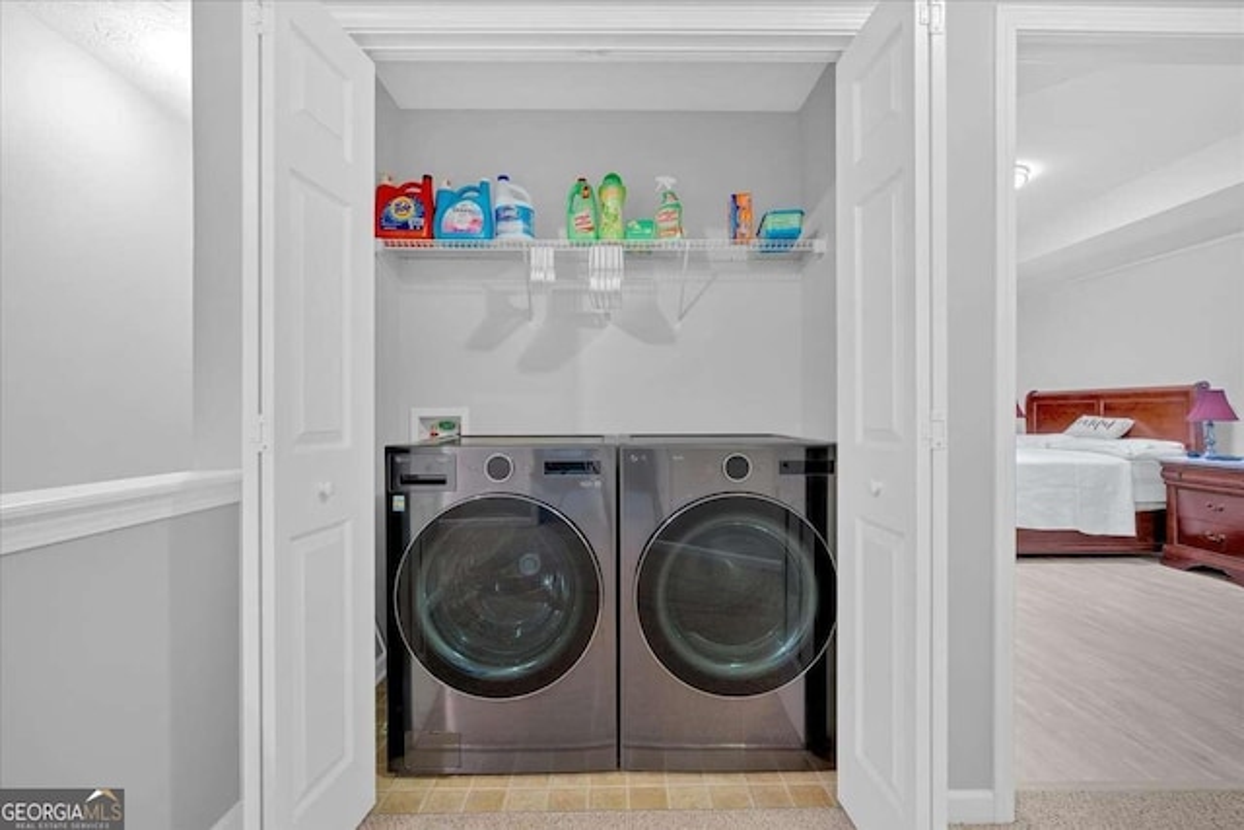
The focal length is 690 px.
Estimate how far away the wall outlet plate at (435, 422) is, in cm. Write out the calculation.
Edge pixels: (410, 424), (467, 423)
Real size ≈ 21.9 cm
Size in the image = √((467 − 410)² + (424 − 423)²) = 57 px
Depth = focal length × real size / size in the image = 690 × 21.9 / 57 = 265.1 cm
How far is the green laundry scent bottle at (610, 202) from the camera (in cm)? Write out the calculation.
Edge pixels: (611, 172), (611, 241)
Real size ≈ 23.9 cm
Size in the image = 241 − 172 = 69 px
Depth = focal length × real size / size in the image = 690 × 23.9 / 69 = 239.0 cm
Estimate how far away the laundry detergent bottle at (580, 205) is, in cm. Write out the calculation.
Edge pixels: (580, 176), (582, 242)
Real size ≈ 22.9 cm
Size in the image = √((582 − 580)² + (242 − 176)²) = 66 px
Depth = focal length × real size / size in the image = 690 × 22.9 / 66 = 239.4 cm
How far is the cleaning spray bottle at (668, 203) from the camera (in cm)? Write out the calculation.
Edge pixels: (667, 175), (669, 239)
Real size ≈ 22.4 cm
Size in the image = √((669 − 667)² + (239 − 175)²) = 64 px
Depth = focal length × real size / size in the image = 690 × 22.4 / 64 = 241.5 cm
